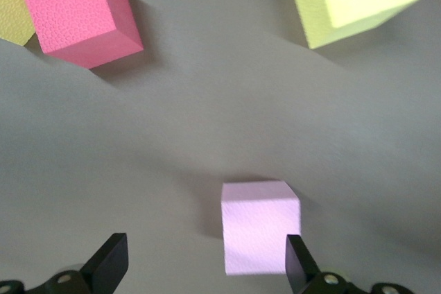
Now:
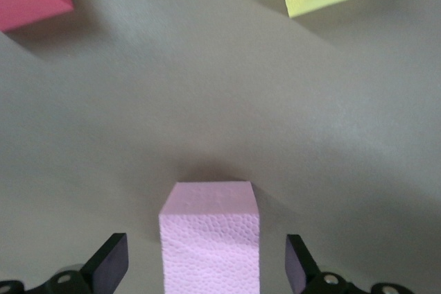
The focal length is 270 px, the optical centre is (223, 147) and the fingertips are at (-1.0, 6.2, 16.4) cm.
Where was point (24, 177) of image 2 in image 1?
[101, 186]
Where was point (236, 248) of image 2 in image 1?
[283, 228]
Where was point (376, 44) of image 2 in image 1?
[381, 67]
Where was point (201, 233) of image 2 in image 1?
[254, 215]
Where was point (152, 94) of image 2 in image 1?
[204, 113]
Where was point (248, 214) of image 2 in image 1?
[290, 199]
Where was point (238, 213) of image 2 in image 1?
[283, 198]
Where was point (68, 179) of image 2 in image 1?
[136, 185]
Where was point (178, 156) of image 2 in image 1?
[225, 162]
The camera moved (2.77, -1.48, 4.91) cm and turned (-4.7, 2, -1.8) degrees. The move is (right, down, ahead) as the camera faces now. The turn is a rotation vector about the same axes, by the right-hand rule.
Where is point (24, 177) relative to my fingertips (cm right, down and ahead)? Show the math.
In image 1: (101, 186)
Lens distortion: small
Corrected for the turn = (101, 186) rotated by (4.7, -2, 1.8) degrees = (90, 160)
Shift in x = 90 - 24 = 66 px
Pixels from centre = 90 - 223 = -133 px
Depth = (focal length · move right - pixels from centre · move ahead) / shift = (270 · 2.77 - (-133) · 4.91) / 66 = (747.9 - (-653.03)) / 66 = 1400.93 / 66 = 21.2 cm
Right of the camera ≈ -15.8 cm
Down from the camera ≈ 2.4 cm
Offset = (right, down, depth) - fingertips = (-15.8, 2.4, 21.2) - (-1.0, 6.2, 16.4) = (-14.8, -3.8, 4.8) cm
Is that point where the fingertips would close? no
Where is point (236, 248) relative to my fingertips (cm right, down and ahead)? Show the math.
In image 1: (283, 228)
Lens distortion: small
Corrected for the turn = (283, 228) rotated by (4.7, -2, 1.8) degrees = (270, 206)
Shift in y = 206 - 248 = -42 px
Pixels from centre = 206 - 147 = 59 px
Depth = (focal length · move down - pixels from centre · move ahead) / shift = (270 · (-1.48) - 59 · 4.91) / (-42) = (-399.6 - 289.69) / (-42) = -689.29 / (-42) = 16.4 cm
Right of the camera = (x - centre x) · depth / focal length = (236 - 223) · 16.4 / 270 = 0.8 cm
Down from the camera = (y - centre y) · depth / focal length = (248 - 147) · 16.4 / 270 = 6.1 cm
Offset = (right, down, depth) - fingertips = (0.8, 6.1, 16.4) - (-1.0, 6.2, 16.4) = (1.8, -0.1, 0.0) cm
Is that point where the fingertips would close? yes
